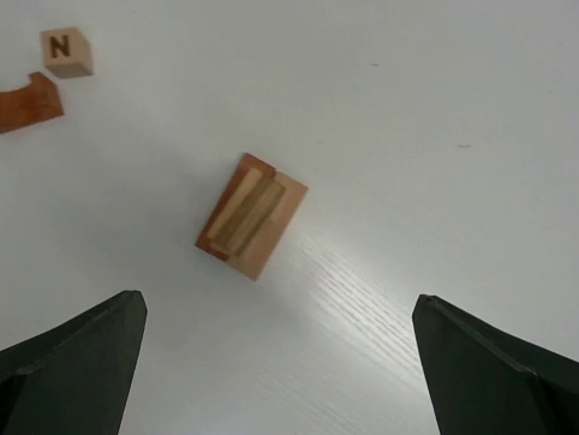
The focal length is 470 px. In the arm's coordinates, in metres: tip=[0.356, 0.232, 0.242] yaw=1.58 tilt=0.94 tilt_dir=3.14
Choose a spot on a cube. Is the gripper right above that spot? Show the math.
Cube: pixel (66, 51)
Where the gripper would land: (271, 287)
Error right in the image ≈ -0.166 m
Error up in the image ≈ 0.191 m
Image right, in the arm's axes = (cos(yaw), sin(yaw)) = (cos(1.58), sin(1.58)) = (-0.009, 1.000)
Image up, in the arm's axes = (-sin(yaw), cos(yaw)) = (-1.000, -0.009)
Move = error right × image right + error up × image up = -0.166 × (-0.009, 1.000) + 0.191 × (-1.000, -0.009) = (-0.190, -0.168) m
Goal = tip + move = (0.356, 0.232) + (-0.190, -0.168) = (0.166, 0.064) m
Length of the move = √((-0.190)² + (-0.168)²) = 0.254 m
Lined up (within 0.02 m)? 0.254 ≥ 0.02, so no
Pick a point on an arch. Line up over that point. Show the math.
Arch: pixel (17, 102)
Where the gripper would land: (271, 287)
Error right in the image ≈ -0.216 m
Error up in the image ≈ 0.156 m
Image right, in the arm's axes = (cos(yaw), sin(yaw)) = (cos(1.58), sin(1.58)) = (-0.009, 1.000)
Image up, in the arm's axes = (-sin(yaw), cos(yaw)) = (-1.000, -0.009)
Move = error right × image right + error up × image up = -0.216 × (-0.009, 1.000) + 0.156 × (-1.000, -0.009) = (-0.154, -0.217) m
Goal = tip + move = (0.356, 0.232) + (-0.154, -0.217) = (0.202, 0.015) m
Length of the move = √((-0.154)² + (-0.217)²) = 0.266 m
Lined up to begin with (within 0.02 m)? 0.266 ≥ 0.02, so no
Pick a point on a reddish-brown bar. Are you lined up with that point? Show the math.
Reddish-brown bar: pixel (251, 216)
Where the gripper would land: (271, 287)
Error right in the image ≈ -0.015 m
Error up in the image ≈ 0.051 m
Image right, in the arm's axes = (cos(yaw), sin(yaw)) = (cos(1.58), sin(1.58)) = (-0.009, 1.000)
Image up, in the arm's axes = (-sin(yaw), cos(yaw)) = (-1.000, -0.009)
Move = error right × image right + error up × image up = -0.015 × (-0.009, 1.000) + 0.051 × (-1.000, -0.009) = (-0.051, -0.015) m
Goal = tip + move = (0.356, 0.232) + (-0.051, -0.015) = (0.305, 0.217) m
Length of the move = √((-0.051)² + (-0.015)²) = 0.053 m
Lined up (within 0.02 m)? 0.053 ≥ 0.02, so no
